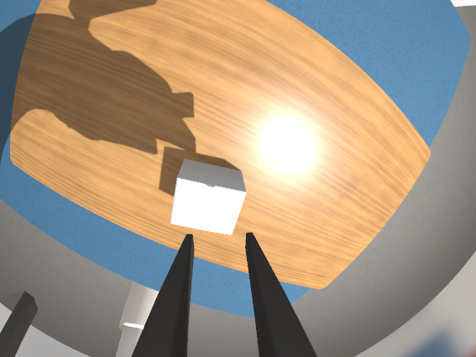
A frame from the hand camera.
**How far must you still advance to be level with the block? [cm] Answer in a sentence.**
That'd be 4.9 cm.

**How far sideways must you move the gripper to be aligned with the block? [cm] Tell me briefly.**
0.8 cm to the left.

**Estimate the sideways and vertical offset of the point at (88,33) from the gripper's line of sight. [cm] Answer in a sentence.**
The move is 11.6 cm to the left and 14.1 cm up.

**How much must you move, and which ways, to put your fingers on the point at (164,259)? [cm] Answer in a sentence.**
Go 6.7 cm to the left, 11.5 cm down and 9.3 cm forward.

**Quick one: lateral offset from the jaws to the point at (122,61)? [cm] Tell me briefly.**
Approximately 8.1 cm to the left.

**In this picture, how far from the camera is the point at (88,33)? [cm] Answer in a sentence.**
I'd estimate 14.0 cm.

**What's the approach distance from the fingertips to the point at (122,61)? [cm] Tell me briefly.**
8.8 cm in the pointing direction.

